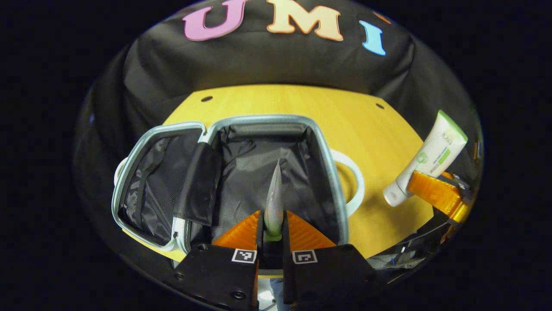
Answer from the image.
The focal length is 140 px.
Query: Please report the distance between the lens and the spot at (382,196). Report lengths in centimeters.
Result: 22.8 centimeters.
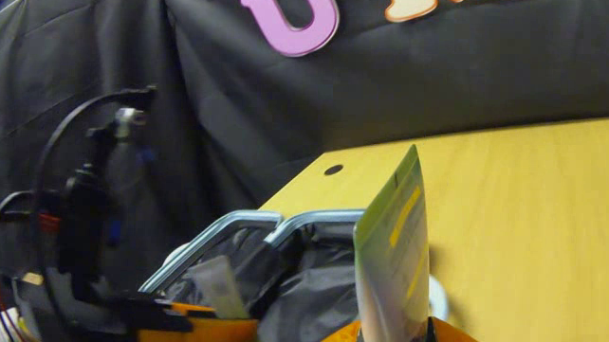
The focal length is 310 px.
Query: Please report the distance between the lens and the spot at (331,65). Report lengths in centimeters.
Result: 74.4 centimeters.
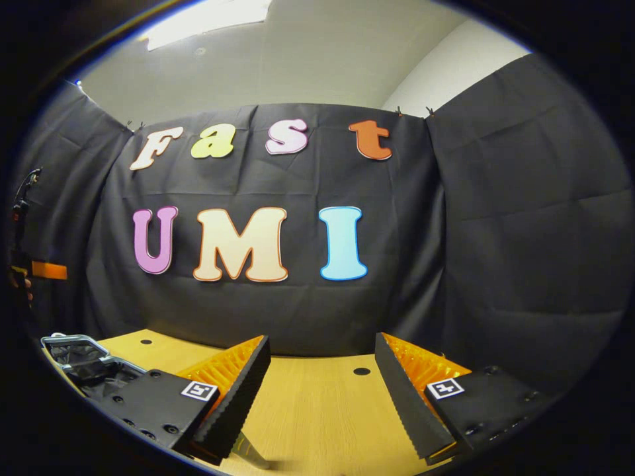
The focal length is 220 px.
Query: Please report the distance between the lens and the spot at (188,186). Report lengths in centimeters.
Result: 22.2 centimeters.
